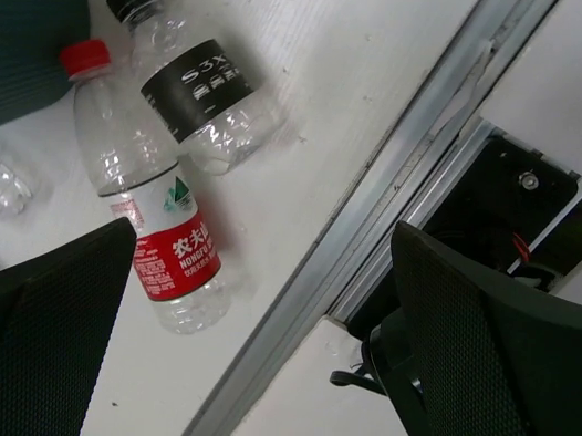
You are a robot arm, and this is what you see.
Q: What distance lies between the short black-labelled bottle at (198, 92) and the tips of the gripper?
A: roughly 0.14 meters
Q: How far must I translate sideways so my jaws align with the red-labelled bottle at (125, 143)?
A: left by 0.10 meters
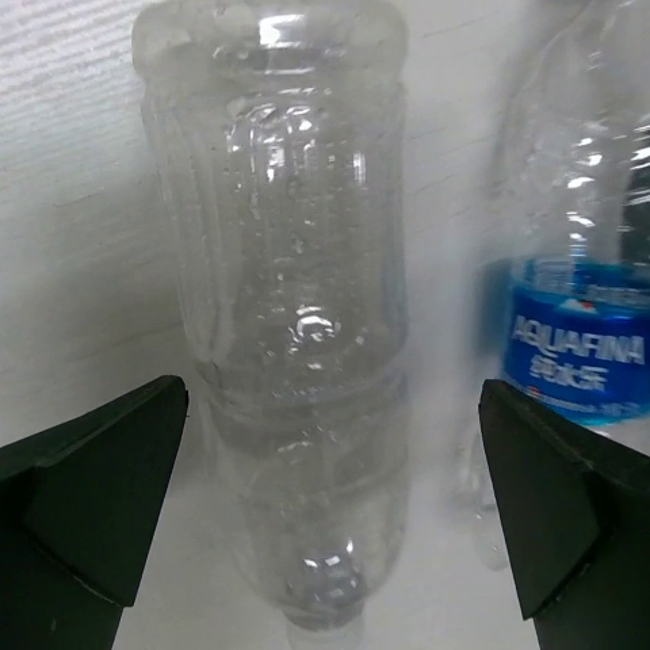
Q: What distance lies between the blue-labelled bottle at (624, 132) and the tips of the gripper?
A: roughly 0.14 meters
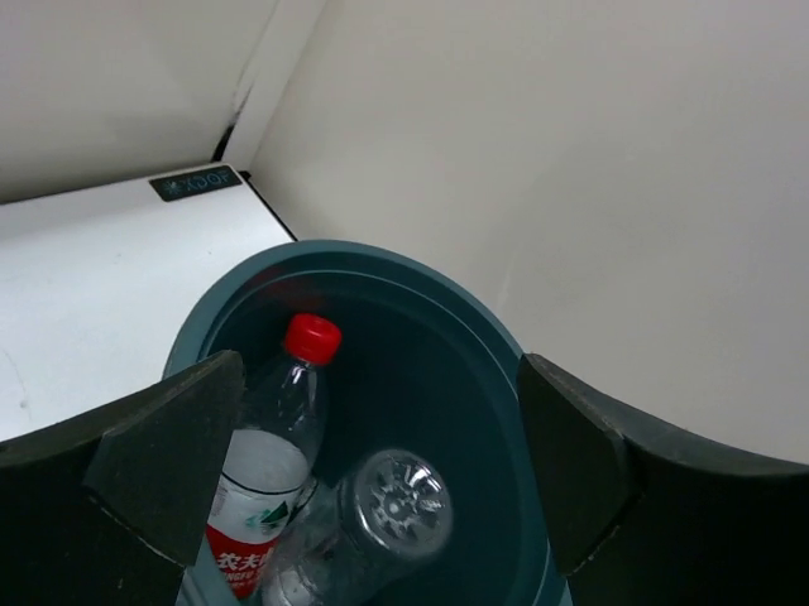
Q: What distance lies between the teal bin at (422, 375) and the tips of the gripper?
A: roughly 0.21 meters
